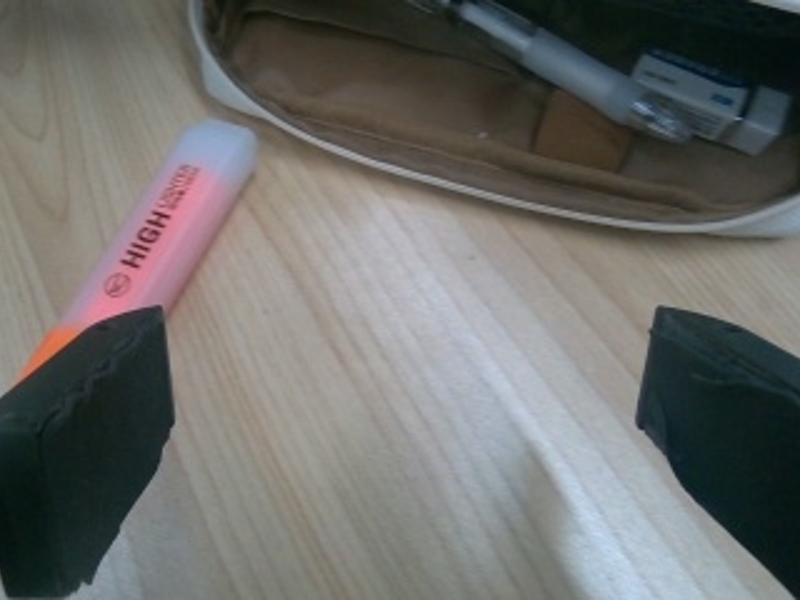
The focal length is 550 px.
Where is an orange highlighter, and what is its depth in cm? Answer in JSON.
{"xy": [141, 271], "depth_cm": 15.1}
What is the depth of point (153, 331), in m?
0.087
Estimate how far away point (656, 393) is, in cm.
8.7
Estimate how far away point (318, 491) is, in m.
0.134
